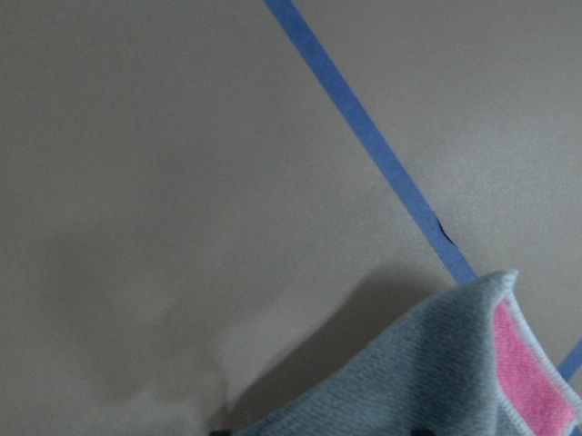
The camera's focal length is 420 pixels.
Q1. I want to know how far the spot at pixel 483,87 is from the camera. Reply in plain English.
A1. The estimated depth of the spot at pixel 483,87 from the camera is 7.8 in.

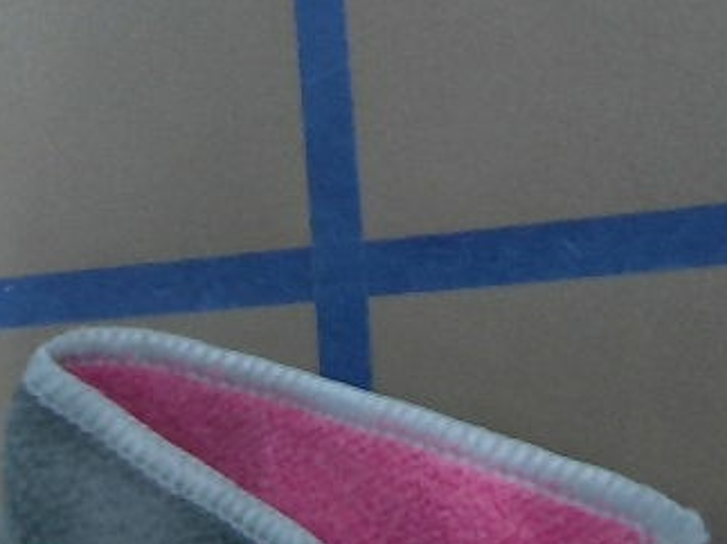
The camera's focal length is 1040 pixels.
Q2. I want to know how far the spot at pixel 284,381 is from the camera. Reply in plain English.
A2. The estimated depth of the spot at pixel 284,381 from the camera is 6.9 in.

